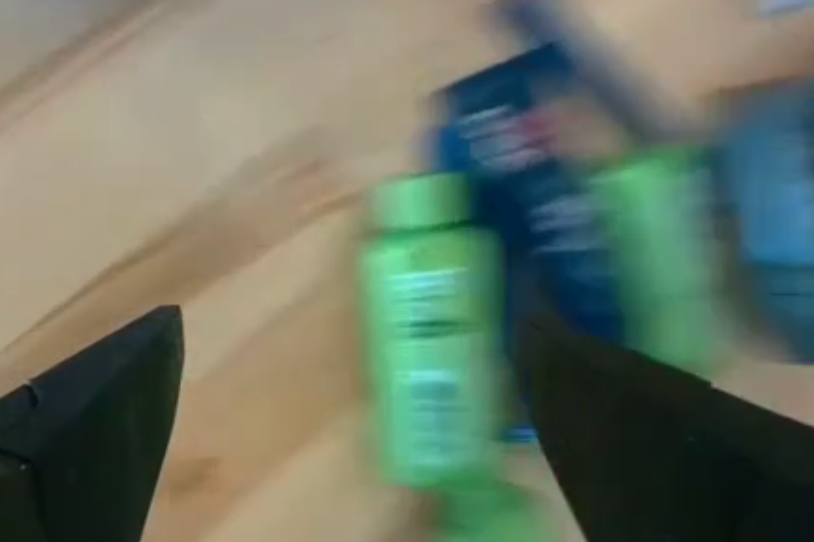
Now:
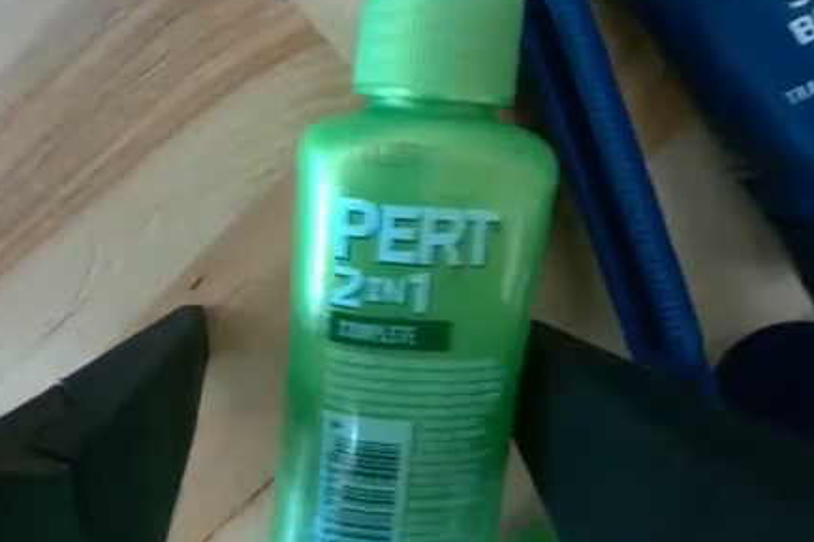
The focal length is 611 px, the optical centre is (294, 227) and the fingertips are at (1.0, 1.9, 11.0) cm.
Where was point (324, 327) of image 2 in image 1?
[395, 333]
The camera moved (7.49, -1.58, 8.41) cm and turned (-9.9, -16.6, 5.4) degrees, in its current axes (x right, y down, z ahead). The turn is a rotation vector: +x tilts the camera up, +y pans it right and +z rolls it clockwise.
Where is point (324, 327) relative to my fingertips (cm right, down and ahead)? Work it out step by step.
Match in image 1: (395, 333)
Lens distortion: small
With the camera's turn undone = (395, 333) rotated by (9.9, 16.6, -5.4) degrees = (595, 211)
Disparity in x = 595 - 324 = 271 px
Pixels from centre = 595 - 294 = 301 px
Depth = (focal length × move right - pixels from centre × move ahead) / disparity = (611 × 7.49 - 301 × 8.41) / 271 = (4576.39 - 2531.41) / 271 = 2044.98 / 271 = 7.5 cm
Right of the camera = (x - centre x) × depth / focal length = (324 - 294) × 7.5 / 611 = 0.4 cm
Down from the camera = (y - centre y) × depth / focal length = (327 - 227) × 7.5 / 611 = 1.2 cm
Offset = (right, down, depth) - fingertips = (0.4, 1.2, 7.5) - (1.0, 1.9, 11.0) = (-0.6, -0.7, -3.5) cm
If I closed now, would that point be between the fingertips? maybe
